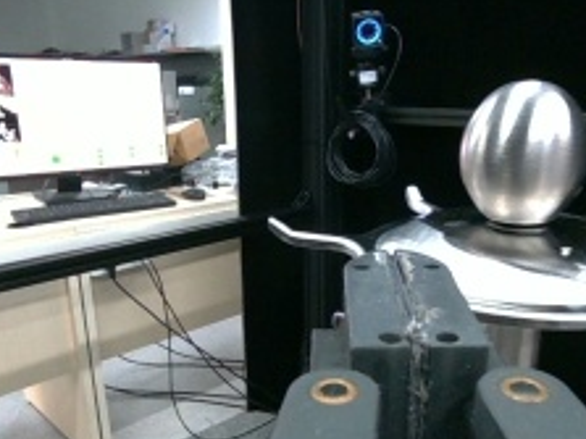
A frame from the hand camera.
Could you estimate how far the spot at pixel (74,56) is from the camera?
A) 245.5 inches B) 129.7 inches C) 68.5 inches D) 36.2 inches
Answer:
C
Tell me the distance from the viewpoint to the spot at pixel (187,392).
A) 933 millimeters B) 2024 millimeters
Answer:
B
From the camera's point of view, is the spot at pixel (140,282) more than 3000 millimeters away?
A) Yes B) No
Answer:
B
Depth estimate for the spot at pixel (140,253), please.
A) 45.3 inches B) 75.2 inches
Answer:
A
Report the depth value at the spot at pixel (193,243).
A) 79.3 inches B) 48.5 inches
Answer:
B
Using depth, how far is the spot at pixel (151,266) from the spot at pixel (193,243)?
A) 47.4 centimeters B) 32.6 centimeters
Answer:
A
